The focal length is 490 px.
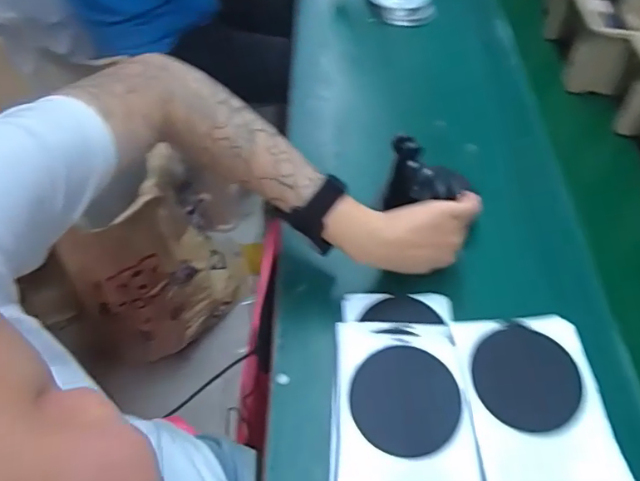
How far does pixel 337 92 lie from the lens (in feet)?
2.363

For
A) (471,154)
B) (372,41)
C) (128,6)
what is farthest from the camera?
(128,6)

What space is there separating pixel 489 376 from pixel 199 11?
3.058 ft

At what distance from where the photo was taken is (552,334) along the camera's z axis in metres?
0.450

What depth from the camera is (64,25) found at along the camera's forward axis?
40.37 inches

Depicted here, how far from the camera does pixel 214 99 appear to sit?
41.1 centimetres

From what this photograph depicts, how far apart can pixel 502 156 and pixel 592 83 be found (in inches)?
8.30

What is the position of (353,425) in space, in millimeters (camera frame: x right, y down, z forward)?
(28, 153, 409)

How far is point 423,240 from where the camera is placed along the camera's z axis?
0.454 metres

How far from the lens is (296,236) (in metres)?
0.552

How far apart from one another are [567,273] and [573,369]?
0.848 ft

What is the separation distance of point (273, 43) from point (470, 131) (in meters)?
0.612

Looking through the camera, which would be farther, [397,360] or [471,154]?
[471,154]

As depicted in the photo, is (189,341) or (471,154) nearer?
(471,154)

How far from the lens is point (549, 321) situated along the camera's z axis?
458mm

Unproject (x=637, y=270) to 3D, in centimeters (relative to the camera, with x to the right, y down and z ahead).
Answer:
(41.5, 4.0, 64.4)

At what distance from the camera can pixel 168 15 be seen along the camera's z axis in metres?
1.001

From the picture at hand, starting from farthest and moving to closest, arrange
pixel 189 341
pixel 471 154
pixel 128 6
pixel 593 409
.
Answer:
pixel 189 341 → pixel 128 6 → pixel 471 154 → pixel 593 409

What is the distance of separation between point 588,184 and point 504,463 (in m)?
0.494

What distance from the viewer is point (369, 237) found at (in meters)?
0.444

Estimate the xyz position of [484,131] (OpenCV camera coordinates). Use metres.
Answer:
(0.219, -0.146, 0.659)

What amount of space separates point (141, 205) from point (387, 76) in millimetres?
413
